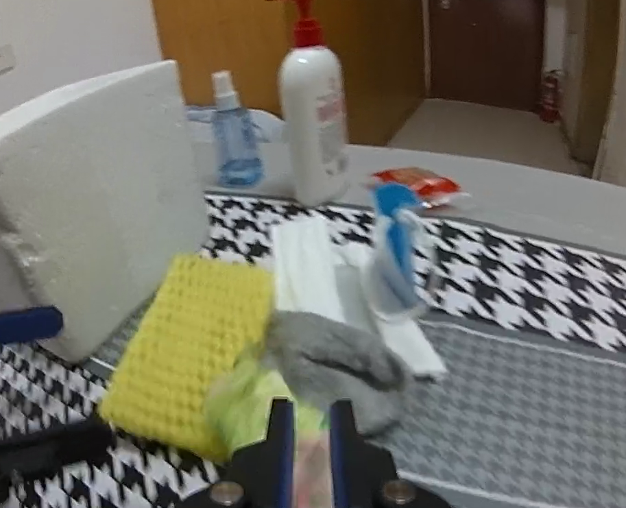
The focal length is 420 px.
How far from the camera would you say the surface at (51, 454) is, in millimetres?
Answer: 104
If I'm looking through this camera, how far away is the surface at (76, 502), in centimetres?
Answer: 16.5
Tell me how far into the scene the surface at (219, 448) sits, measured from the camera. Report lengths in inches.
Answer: 7.0
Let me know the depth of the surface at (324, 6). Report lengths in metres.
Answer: 1.513
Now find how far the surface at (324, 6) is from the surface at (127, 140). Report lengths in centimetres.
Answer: 158.2
